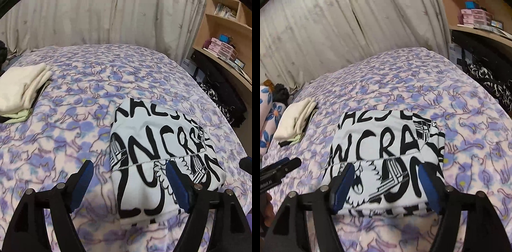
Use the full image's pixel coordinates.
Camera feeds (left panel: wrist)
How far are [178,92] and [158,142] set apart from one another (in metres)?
0.406

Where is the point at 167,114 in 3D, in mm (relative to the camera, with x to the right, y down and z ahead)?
(113, -32, 308)

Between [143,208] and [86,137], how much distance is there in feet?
0.716

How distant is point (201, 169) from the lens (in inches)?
9.28

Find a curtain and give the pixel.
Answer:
(89,23)

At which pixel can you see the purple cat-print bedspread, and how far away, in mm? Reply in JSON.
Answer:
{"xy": [51, 135], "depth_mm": 281}

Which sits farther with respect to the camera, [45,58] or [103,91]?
[45,58]

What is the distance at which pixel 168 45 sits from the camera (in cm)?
95.3

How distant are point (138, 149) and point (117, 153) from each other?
0.043 metres

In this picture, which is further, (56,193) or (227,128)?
(227,128)

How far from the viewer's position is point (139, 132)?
262mm

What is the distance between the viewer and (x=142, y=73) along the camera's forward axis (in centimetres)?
58.7

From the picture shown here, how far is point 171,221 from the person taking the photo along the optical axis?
184mm

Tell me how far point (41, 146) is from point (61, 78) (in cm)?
33.9

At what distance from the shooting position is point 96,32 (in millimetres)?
882

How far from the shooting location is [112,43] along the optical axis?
1001mm

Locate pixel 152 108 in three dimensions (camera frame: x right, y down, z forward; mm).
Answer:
(70, -46, 310)

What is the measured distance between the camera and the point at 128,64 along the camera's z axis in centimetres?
63.0

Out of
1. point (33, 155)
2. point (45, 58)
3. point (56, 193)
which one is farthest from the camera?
point (45, 58)
